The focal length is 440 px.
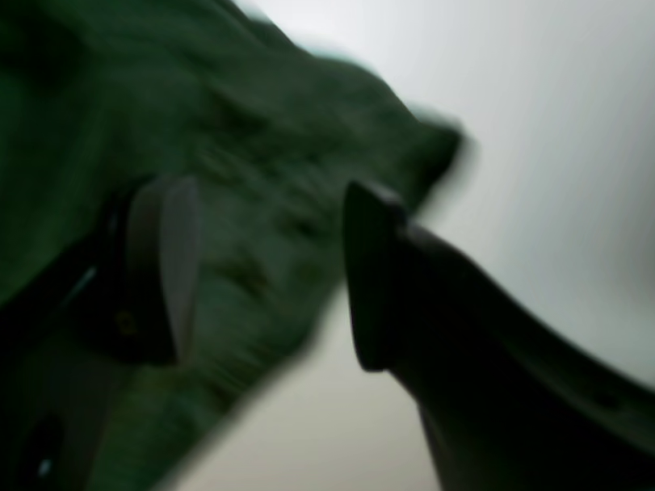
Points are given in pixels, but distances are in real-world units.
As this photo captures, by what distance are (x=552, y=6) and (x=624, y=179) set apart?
19.9cm

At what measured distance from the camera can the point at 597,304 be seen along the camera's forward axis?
1.541 feet

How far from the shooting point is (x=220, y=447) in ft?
0.73

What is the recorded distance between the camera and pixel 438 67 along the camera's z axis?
322mm

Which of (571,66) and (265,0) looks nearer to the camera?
(265,0)

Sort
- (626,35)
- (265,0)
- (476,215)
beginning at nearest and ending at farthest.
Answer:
(265,0) → (476,215) → (626,35)

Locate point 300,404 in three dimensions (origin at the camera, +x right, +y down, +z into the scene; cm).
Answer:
(-1.6, 8.9, 24.9)

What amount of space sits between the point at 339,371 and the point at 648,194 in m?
0.46

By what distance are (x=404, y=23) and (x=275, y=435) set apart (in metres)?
0.27

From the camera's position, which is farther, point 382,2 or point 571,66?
point 571,66

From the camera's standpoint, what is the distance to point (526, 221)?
0.40m

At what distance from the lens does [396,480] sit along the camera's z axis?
29.4cm

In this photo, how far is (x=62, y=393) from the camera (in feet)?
0.21

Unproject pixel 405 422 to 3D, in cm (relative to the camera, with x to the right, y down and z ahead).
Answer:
(4.9, 11.6, 30.2)

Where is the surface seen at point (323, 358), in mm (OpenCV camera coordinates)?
(-4, 65, 260)

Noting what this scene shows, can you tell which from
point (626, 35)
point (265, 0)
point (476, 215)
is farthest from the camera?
point (626, 35)

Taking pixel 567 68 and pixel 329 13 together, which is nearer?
pixel 329 13

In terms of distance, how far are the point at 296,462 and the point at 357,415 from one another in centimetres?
4.8

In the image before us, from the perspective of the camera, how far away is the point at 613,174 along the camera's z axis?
1.595 ft

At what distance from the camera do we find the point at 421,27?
1.019 feet

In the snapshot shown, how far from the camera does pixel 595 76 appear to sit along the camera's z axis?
461 millimetres

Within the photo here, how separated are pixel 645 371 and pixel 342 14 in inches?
19.84

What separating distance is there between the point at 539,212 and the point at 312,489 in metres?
0.29
